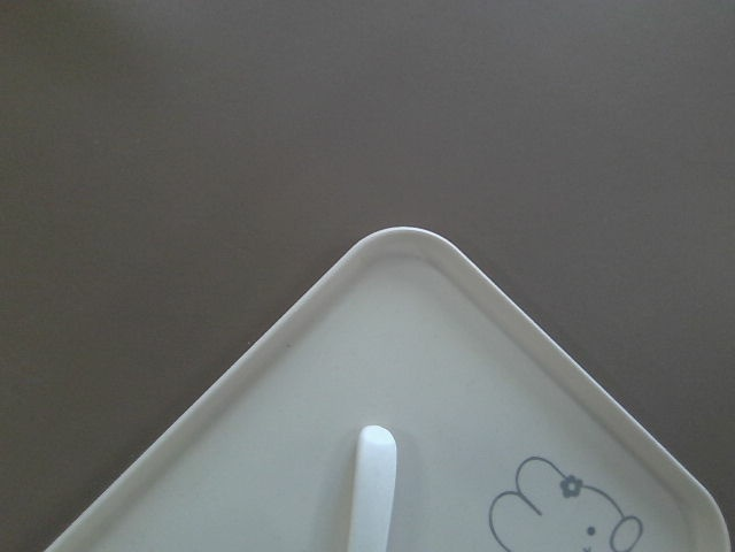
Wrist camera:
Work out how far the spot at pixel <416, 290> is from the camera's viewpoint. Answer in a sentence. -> It's 245 millimeters away.
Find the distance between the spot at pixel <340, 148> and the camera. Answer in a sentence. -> That's 255 millimeters.
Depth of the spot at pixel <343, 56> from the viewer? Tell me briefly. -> Estimated at 264 millimeters.
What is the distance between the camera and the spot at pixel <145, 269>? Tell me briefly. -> Depth: 231 millimeters.
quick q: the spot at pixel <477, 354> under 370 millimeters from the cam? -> Yes
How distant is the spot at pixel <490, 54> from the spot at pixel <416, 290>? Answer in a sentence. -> My estimate is 132 millimeters.
